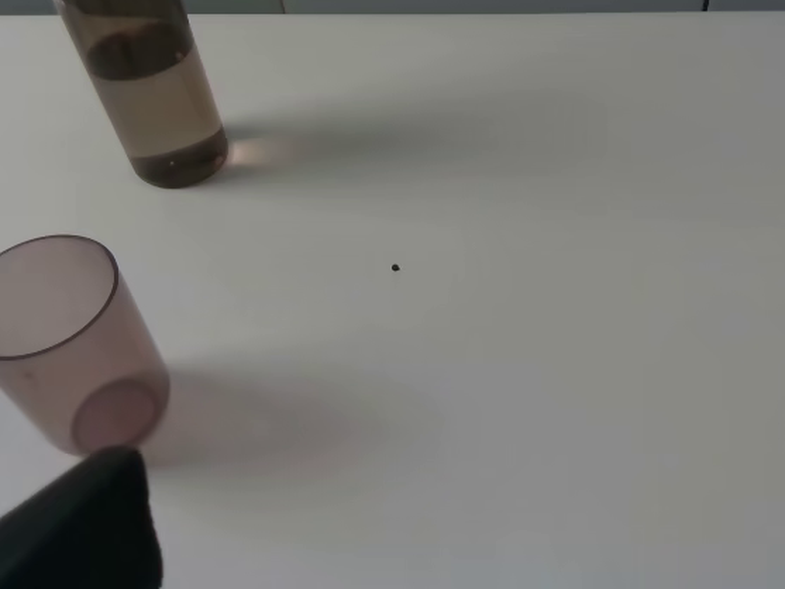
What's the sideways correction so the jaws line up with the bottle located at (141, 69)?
left 169 mm
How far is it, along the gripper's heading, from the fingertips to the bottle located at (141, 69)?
402 mm
